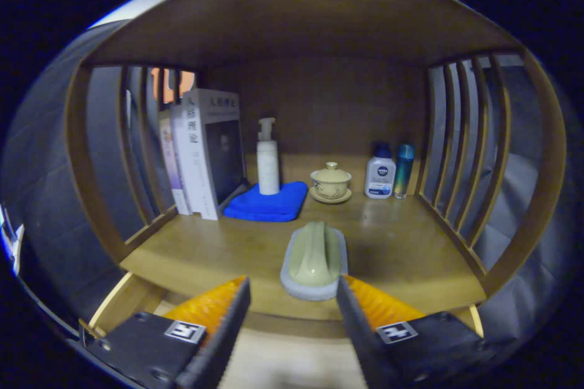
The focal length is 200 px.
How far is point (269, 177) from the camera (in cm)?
41.6
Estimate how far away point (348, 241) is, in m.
0.28
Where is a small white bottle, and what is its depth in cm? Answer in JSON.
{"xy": [380, 173], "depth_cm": 39.1}
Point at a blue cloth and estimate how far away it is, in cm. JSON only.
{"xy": [255, 206], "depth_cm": 35.6}
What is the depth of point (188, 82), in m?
0.33
